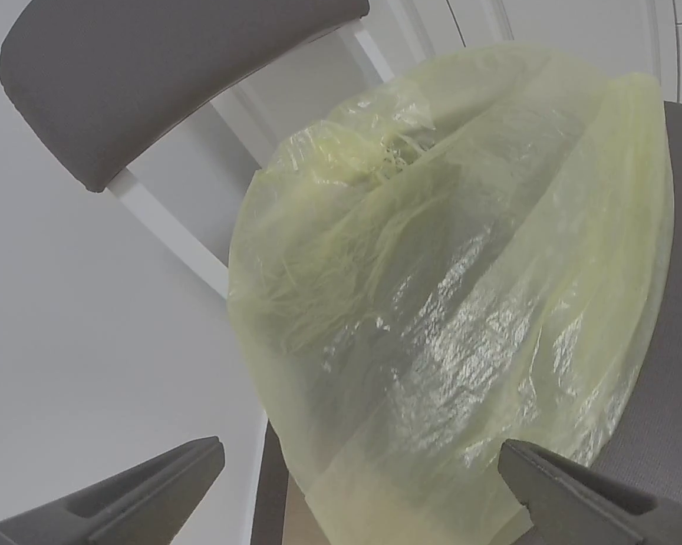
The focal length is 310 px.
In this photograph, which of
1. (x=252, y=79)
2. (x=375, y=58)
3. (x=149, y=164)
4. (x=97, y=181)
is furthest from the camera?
(x=149, y=164)

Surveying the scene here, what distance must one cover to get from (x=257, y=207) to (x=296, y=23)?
217 millimetres

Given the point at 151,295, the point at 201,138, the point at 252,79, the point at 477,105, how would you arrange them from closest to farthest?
the point at 477,105
the point at 252,79
the point at 151,295
the point at 201,138

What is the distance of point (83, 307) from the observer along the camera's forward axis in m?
0.39

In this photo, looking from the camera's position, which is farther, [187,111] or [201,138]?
[201,138]

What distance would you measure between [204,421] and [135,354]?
17.4 cm

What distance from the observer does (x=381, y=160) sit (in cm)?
27.3

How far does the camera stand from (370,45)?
353 millimetres

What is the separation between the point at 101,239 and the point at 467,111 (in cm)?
56.1

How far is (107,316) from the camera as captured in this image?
0.42m

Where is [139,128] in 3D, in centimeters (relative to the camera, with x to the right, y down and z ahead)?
(-17.0, -12.3, 22.1)

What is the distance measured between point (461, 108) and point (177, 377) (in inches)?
22.60

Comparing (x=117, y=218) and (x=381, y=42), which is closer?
(x=381, y=42)

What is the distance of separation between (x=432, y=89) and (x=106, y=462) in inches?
24.18

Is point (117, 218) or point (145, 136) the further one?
point (117, 218)

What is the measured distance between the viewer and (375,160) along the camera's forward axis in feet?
0.89

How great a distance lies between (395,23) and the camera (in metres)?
0.36

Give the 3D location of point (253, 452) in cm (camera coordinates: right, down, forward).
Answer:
(-18.6, 37.0, 56.1)

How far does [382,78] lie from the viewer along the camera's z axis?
37.3cm

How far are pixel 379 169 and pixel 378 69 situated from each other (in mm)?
204

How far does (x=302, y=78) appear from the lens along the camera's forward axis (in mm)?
429

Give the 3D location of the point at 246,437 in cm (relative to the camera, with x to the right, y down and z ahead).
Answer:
(-19.7, 33.2, 55.8)

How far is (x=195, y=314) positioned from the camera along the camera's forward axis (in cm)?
57.4
